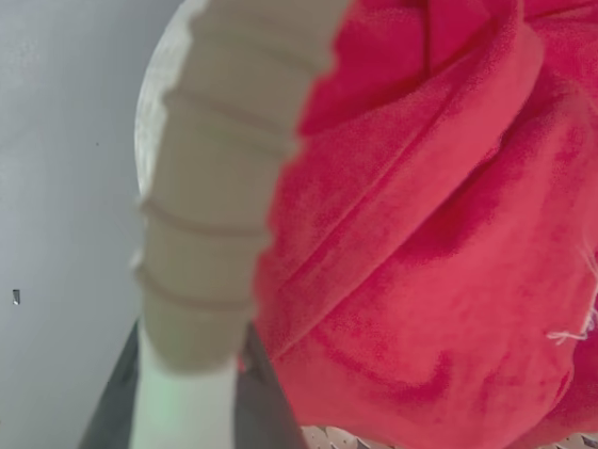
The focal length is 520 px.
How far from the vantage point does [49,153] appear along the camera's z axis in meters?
0.285

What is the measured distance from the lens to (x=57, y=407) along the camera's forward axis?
0.323 m

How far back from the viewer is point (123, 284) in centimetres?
31.8

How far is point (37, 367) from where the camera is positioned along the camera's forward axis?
31.1 centimetres

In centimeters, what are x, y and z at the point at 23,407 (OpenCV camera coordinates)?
(-18.1, 12.2, 31.5)

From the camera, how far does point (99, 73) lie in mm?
287

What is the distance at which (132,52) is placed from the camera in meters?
0.292

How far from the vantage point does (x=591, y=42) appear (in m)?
0.199

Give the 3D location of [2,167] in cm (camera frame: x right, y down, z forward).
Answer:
(-16.6, -3.3, 27.7)

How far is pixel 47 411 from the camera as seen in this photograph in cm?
32.1

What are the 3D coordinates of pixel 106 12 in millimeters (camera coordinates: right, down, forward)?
(-104, -116, 281)

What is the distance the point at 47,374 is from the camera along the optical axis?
314 millimetres
